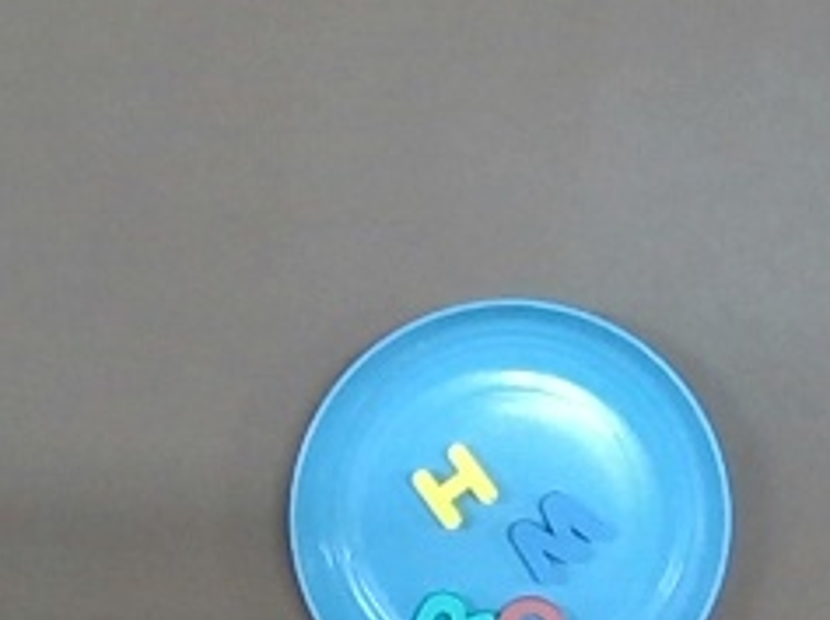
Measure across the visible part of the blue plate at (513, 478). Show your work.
True size ~ 19.6 cm
Opposite edges: (292, 518), (730, 518)
Size in the image = 730 - 292 = 438 px
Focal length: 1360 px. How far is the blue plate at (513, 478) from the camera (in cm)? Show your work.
Depth = focal length * true size / size in the image = 1360 * 19.6 / 438 = 60.9 cm
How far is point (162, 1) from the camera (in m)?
0.621
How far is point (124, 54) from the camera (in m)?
0.622
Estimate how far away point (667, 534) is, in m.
0.620
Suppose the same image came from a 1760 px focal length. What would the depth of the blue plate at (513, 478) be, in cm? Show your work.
Depth = focal length * true size / size in the image = 1760 * 19.6 / 438 = 78.8 cm
